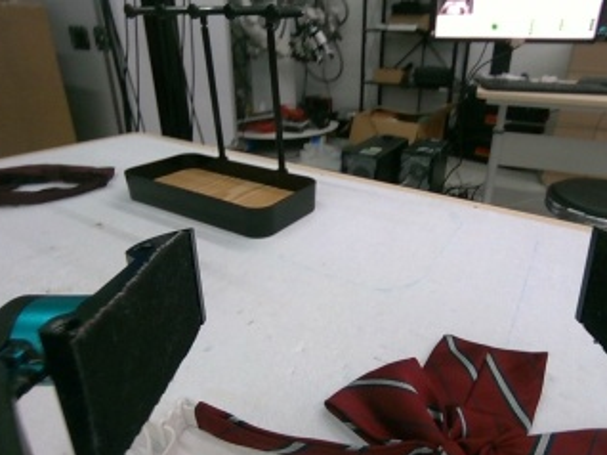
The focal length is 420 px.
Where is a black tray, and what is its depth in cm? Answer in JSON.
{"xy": [233, 205], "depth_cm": 36.8}
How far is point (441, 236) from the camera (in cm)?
38.5
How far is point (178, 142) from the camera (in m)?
0.678
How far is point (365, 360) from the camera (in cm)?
23.9
